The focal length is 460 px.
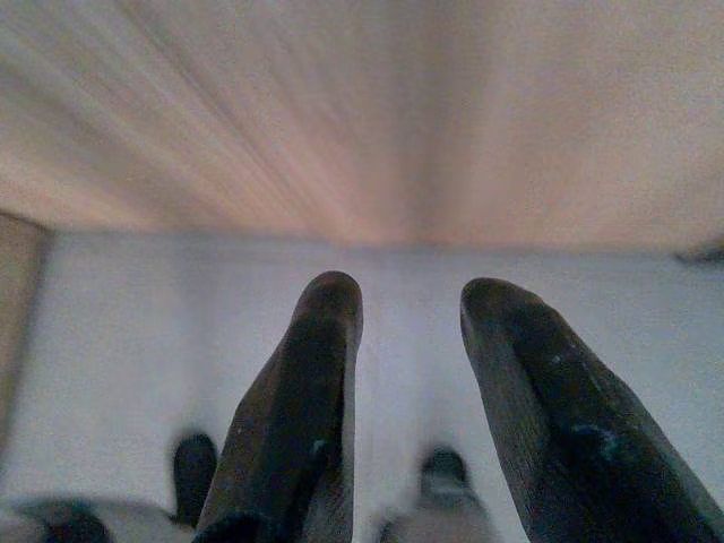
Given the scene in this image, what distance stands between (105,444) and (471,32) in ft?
2.432

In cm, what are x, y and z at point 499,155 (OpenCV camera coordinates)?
(11.4, -9.2, 38.2)

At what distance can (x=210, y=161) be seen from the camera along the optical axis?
42.2 cm

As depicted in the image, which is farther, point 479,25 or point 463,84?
point 463,84

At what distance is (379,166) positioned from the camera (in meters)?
0.417

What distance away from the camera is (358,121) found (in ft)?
1.097

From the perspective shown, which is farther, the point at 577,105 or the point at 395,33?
the point at 577,105

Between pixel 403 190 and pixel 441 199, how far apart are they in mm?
48

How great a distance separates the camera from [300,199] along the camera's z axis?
1.684ft

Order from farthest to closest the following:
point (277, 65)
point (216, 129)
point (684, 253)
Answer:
point (684, 253) → point (216, 129) → point (277, 65)

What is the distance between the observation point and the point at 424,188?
1.524 feet

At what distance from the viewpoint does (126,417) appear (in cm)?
68.0

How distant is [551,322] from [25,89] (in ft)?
1.284

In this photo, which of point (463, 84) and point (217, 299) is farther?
point (217, 299)

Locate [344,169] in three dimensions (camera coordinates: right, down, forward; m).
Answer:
(-0.019, -0.089, 0.425)

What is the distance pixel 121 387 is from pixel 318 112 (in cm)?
58.2

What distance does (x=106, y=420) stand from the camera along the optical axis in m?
0.683

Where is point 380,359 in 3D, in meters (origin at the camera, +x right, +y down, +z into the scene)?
(0.023, 0.137, 0.649)

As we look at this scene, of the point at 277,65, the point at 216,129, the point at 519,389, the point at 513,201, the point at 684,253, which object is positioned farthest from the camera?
the point at 684,253

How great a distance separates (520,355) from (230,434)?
44 millimetres

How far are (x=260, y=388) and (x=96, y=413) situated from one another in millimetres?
766

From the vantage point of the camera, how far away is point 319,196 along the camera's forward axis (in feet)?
1.644

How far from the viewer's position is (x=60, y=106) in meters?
0.339
